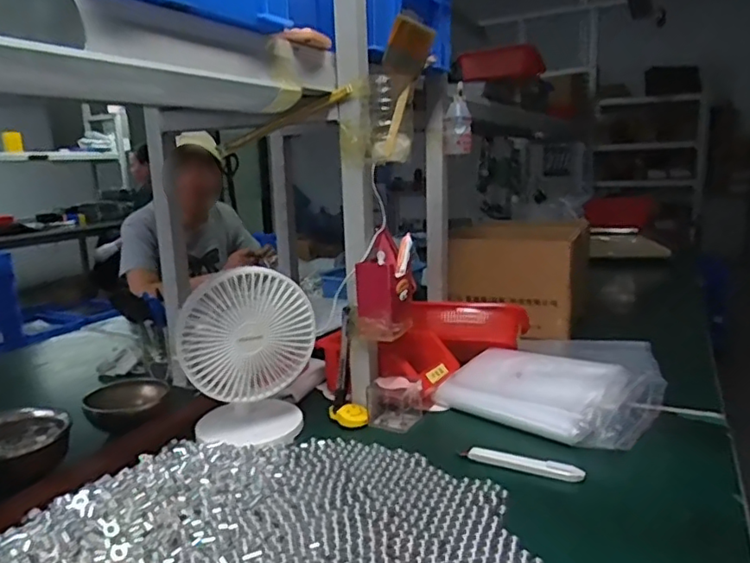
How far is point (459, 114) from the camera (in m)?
0.950
